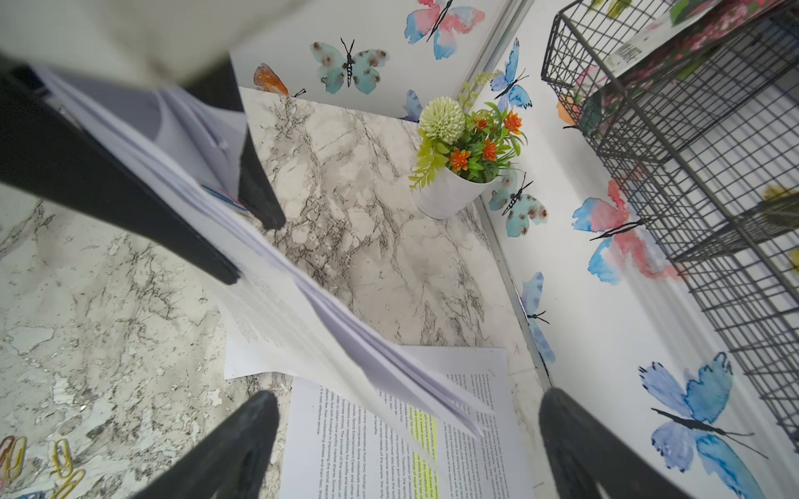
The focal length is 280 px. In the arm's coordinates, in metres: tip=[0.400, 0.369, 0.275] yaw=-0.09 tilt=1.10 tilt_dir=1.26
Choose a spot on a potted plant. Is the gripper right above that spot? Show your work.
Potted plant: pixel (470, 146)
Spot straight below the gripper: (307, 433)
Error right in the image ≈ 0.144 m
Error up in the image ≈ 0.324 m
Image right, in the arm's axes = (cos(yaw), sin(yaw)) = (cos(-0.09), sin(-0.09)) = (0.996, -0.090)
Image up, in the arm's axes = (-sin(yaw), cos(yaw)) = (0.090, 0.996)
Move = error right * image right + error up * image up = 0.144 * (0.996, -0.090) + 0.324 * (0.090, 0.996) = (0.173, 0.310) m
Goal = tip + move = (0.400, 0.369) + (0.173, 0.310) = (0.573, 0.679) m
Distance to move = sqrt(0.173^2 + 0.310^2) = 0.355 m
Lined up (within 0.02 m)? 0.355 >= 0.02, so no
